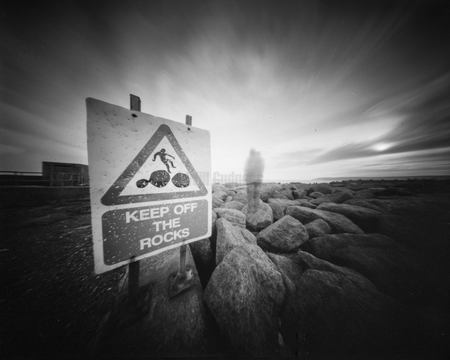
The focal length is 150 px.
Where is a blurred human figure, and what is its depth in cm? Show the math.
Pixel: (254, 177)
Opposite edges: (253, 210), (254, 149)
Span in the image = √((254 − 253)² + (210 − 149)²) = 61 px
Physical span ≈ 168.0 cm
Depth = focal length × physical span / span in the image = 150 × 168.0 / 61 = 413.1 cm
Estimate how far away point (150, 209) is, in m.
1.256
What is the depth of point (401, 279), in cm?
174.3
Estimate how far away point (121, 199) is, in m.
1.172
